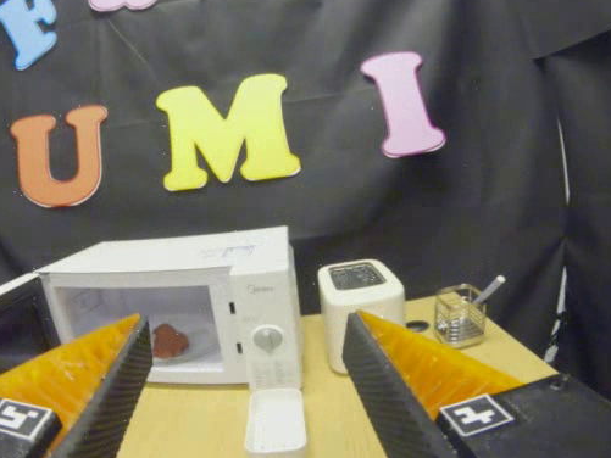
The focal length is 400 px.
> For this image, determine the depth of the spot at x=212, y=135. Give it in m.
0.988 m.
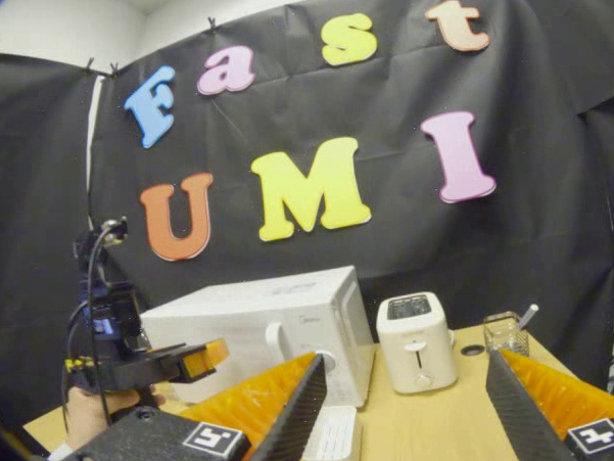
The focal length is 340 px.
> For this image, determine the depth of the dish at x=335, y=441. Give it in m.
0.385 m.
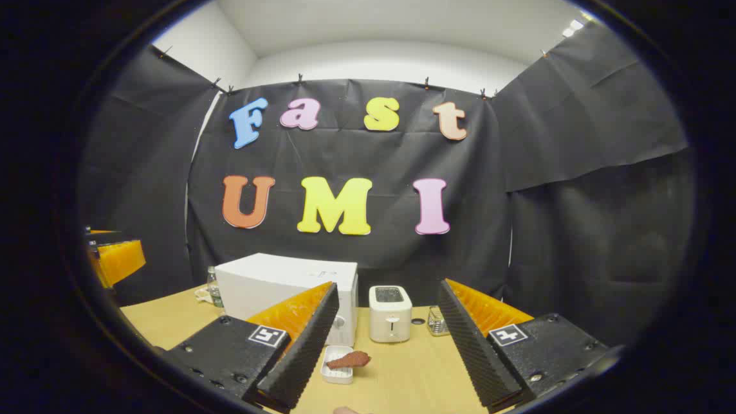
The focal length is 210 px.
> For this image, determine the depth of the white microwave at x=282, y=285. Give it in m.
0.487 m.
